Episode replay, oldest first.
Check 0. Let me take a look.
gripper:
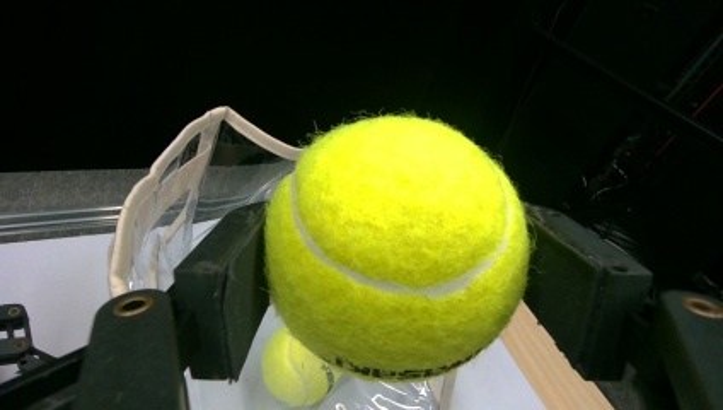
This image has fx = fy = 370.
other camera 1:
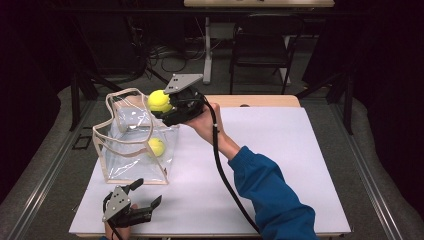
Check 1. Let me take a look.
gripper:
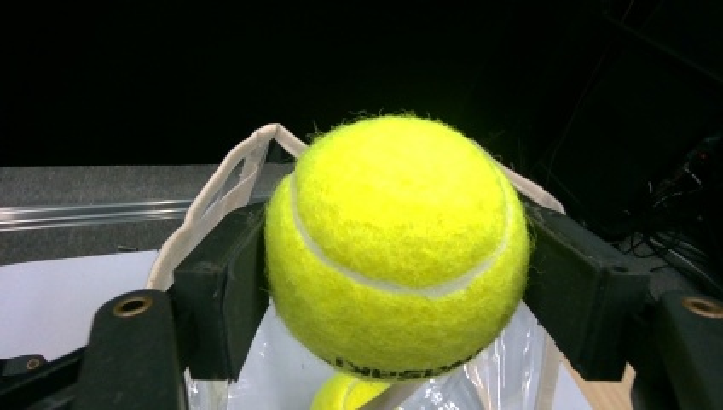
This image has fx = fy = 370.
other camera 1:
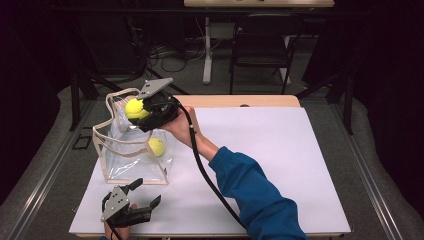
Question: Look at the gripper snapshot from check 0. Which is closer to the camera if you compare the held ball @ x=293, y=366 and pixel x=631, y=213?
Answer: the held ball @ x=293, y=366

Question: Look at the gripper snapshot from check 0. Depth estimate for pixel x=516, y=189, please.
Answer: 157.9 centimetres

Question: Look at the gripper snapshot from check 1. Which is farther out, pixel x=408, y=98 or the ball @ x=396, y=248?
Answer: pixel x=408, y=98

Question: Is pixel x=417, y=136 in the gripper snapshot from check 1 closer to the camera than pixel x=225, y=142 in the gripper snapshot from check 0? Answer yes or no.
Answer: yes

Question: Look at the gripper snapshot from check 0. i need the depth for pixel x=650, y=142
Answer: 152.7 centimetres

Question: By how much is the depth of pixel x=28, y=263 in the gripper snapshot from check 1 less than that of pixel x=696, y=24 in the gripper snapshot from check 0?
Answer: 74.9 centimetres

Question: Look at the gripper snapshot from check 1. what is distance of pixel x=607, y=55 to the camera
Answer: 110.2 centimetres

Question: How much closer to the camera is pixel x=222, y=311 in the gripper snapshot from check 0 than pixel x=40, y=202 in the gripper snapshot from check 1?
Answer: 110.9 centimetres

